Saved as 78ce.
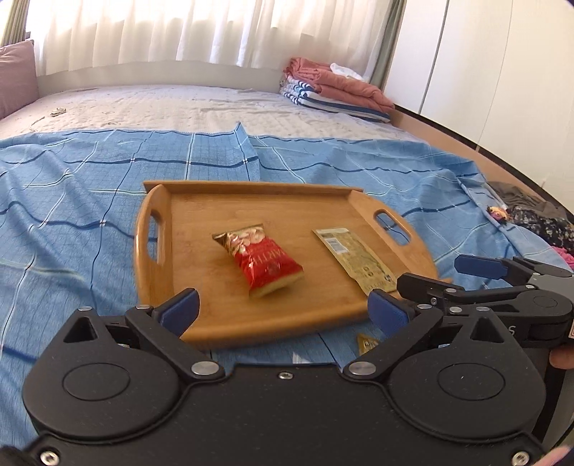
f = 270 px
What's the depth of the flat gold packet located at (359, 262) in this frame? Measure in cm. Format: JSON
{"value_cm": 32.0}
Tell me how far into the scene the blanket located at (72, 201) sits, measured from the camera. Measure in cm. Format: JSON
{"value_cm": 28.9}
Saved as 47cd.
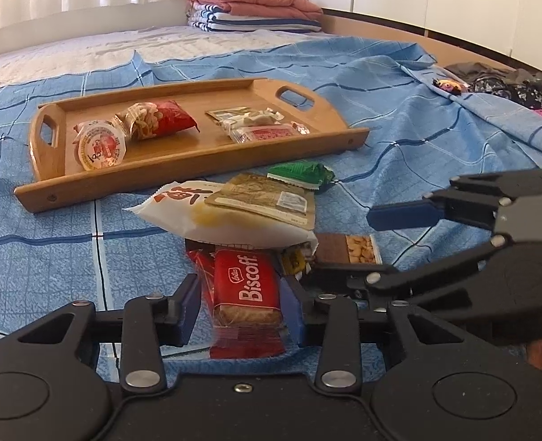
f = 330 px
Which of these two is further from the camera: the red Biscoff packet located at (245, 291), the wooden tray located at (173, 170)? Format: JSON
{"value": "wooden tray"}
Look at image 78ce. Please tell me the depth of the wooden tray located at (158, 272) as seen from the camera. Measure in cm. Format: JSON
{"value_cm": 22.4}
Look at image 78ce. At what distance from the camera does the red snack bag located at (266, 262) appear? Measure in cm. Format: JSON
{"value_cm": 25.1}
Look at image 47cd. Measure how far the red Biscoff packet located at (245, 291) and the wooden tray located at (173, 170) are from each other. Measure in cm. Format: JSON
{"value_cm": 15.1}
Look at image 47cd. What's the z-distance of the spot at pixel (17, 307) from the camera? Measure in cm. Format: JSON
{"value_cm": 15.5}
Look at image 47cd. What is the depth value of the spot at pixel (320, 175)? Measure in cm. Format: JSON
{"value_cm": 29.0}
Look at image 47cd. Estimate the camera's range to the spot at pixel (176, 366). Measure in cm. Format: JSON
{"value_cm": 14.6}
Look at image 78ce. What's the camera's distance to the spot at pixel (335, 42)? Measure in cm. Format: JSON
{"value_cm": 140.6}
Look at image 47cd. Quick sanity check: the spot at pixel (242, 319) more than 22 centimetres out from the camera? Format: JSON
{"value": false}
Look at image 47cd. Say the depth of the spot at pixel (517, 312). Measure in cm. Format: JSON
{"value_cm": 9.2}
